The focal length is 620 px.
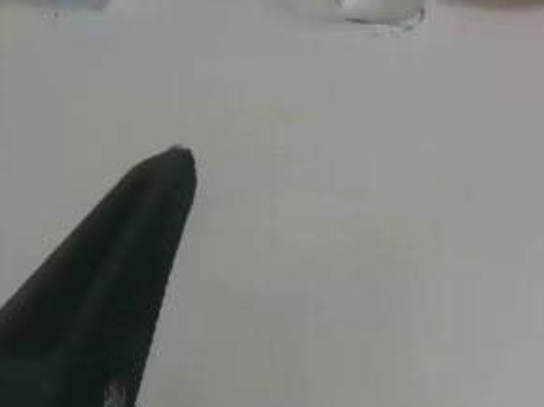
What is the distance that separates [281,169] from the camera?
0.33 metres

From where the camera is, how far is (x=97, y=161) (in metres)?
0.34

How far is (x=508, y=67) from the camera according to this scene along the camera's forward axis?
1.306ft

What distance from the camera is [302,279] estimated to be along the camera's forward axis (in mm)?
274

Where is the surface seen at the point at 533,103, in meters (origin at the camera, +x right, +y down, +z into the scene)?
(0.164, -0.063, 0.365)

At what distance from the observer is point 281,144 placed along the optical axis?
0.35 m

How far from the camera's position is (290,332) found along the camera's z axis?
0.833 ft

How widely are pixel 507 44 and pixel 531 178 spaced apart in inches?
5.83

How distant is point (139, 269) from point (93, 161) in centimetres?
25.6

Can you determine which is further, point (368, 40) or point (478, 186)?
point (368, 40)

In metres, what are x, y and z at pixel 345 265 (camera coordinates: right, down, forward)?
(0.034, 0.028, 0.278)

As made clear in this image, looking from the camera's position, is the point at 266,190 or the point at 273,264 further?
the point at 266,190

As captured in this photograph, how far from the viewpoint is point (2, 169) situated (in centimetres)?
34.2

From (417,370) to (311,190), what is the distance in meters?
0.12

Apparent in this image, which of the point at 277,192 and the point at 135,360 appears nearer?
the point at 135,360

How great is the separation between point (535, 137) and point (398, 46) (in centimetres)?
12.5

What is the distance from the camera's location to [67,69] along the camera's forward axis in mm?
413

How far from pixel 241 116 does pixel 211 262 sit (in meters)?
0.11

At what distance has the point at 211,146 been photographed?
34.7 cm

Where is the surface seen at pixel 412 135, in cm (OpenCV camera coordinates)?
(8.1, -3.9, 34.6)

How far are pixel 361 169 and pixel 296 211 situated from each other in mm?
46

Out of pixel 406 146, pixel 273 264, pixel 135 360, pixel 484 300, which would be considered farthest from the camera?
pixel 406 146

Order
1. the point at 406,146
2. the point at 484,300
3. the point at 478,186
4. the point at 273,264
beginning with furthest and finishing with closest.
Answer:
the point at 406,146 > the point at 478,186 > the point at 273,264 > the point at 484,300
